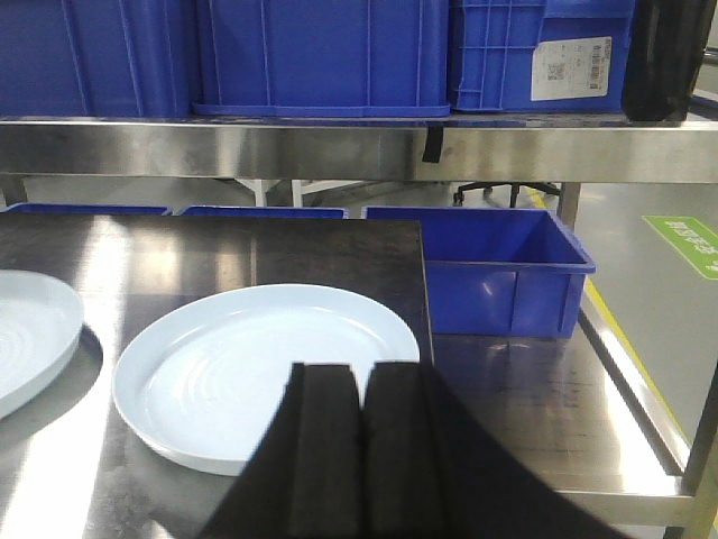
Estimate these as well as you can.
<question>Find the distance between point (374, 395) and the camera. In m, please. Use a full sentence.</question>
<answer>From the viewpoint of this photo, point (374, 395) is 0.104 m away.</answer>
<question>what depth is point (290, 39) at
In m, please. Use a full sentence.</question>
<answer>The depth of point (290, 39) is 0.728 m.</answer>
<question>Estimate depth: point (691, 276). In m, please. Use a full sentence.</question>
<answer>Point (691, 276) appears at a camera distance of 2.001 m.</answer>
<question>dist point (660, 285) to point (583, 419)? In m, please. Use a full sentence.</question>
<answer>From point (660, 285) to point (583, 419) it is 1.243 m.</answer>
